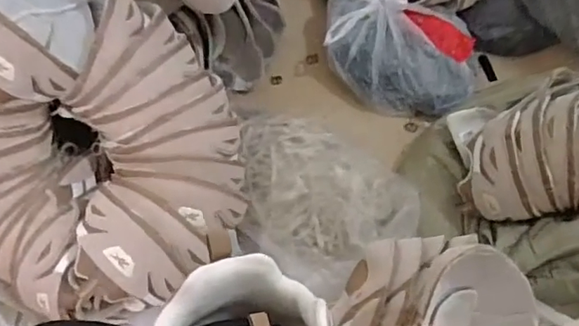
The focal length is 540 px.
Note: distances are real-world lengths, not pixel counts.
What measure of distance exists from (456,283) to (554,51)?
2.085 ft

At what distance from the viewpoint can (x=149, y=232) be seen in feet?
1.978

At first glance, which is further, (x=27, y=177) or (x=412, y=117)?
(x=412, y=117)

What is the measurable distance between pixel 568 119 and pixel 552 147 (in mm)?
39

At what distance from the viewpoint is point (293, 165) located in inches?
31.17

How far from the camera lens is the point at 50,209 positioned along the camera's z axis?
2.185 ft

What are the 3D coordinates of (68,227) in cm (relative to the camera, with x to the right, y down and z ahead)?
(-25.4, 7.7, 65.1)

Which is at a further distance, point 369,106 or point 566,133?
point 369,106

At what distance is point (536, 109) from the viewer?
0.670 m

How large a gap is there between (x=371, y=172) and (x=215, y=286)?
49.0 cm

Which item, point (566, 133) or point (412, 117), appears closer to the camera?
point (566, 133)

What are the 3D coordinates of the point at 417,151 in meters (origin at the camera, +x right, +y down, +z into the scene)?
(0.197, -0.015, 0.830)

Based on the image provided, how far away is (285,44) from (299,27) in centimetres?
5.2

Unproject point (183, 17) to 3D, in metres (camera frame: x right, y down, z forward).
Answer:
(-0.156, -0.214, 0.873)

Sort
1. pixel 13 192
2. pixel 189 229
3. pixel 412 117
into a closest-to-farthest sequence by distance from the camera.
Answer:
pixel 189 229 → pixel 13 192 → pixel 412 117

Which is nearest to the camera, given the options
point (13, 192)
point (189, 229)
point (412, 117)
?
point (189, 229)

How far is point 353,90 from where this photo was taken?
933 mm

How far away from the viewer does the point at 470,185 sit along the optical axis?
2.333 feet

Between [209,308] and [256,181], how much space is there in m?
0.437

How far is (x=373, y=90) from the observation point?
920 millimetres

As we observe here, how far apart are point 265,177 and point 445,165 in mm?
265

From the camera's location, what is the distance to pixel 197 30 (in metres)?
0.882

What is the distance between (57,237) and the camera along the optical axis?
0.644 metres
